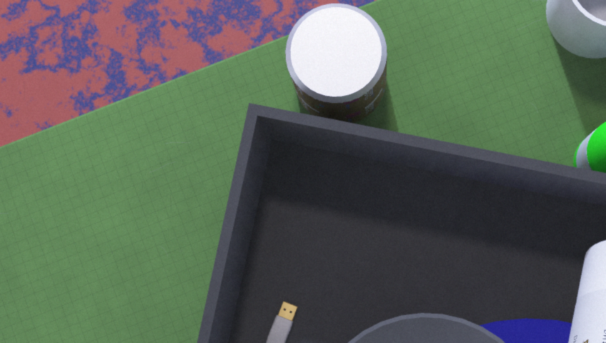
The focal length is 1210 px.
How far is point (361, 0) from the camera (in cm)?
189.0
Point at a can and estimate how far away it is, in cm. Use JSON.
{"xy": [337, 62], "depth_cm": 87.5}
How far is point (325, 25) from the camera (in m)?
0.879
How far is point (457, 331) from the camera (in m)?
0.865
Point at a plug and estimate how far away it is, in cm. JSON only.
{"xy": [282, 324], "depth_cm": 95.2}
